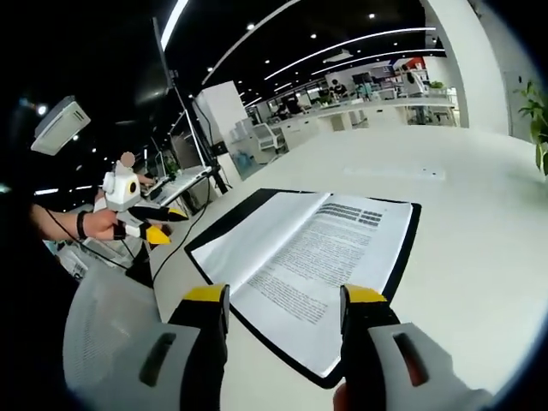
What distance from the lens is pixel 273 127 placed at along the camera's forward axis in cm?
331.9

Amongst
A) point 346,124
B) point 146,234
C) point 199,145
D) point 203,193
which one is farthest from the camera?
point 346,124

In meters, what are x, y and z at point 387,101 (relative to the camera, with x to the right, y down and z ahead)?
(1.603, -1.631, 2.021)

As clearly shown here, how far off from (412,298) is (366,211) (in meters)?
0.180

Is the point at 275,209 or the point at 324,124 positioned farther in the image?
the point at 324,124

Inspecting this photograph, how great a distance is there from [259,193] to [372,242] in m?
0.416

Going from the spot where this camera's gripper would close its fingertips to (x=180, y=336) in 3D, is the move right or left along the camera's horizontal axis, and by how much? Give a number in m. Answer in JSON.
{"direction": "left", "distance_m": 0.044}

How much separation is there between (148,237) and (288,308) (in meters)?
0.266

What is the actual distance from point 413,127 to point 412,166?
52.6cm

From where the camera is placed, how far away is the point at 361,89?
419.3 cm

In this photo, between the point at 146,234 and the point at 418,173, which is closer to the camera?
the point at 146,234

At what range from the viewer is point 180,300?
27.8cm

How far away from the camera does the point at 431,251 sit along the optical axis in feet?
0.597

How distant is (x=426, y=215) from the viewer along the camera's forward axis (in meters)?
0.235

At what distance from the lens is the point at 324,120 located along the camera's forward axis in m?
2.516

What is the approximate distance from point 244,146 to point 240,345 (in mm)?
4159

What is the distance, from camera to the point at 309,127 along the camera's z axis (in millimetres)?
2491

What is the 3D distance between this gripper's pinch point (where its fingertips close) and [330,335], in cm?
8.6

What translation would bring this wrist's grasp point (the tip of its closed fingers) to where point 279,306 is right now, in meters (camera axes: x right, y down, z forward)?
(-0.006, 0.061, 0.081)

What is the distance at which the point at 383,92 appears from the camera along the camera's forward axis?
2.475 meters

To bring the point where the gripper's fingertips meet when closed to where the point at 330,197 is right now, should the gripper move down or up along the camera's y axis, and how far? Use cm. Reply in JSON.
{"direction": "up", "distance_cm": 8.8}

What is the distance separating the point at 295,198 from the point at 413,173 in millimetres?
311

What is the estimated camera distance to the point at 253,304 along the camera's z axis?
0.726 ft

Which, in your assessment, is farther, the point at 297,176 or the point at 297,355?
the point at 297,176

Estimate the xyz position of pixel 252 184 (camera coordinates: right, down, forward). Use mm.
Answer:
(-112, -96, 687)

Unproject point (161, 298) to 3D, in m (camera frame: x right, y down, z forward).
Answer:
(-0.262, 0.194, 0.296)

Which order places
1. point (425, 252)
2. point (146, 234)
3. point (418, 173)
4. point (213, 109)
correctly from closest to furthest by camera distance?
point (425, 252), point (146, 234), point (418, 173), point (213, 109)
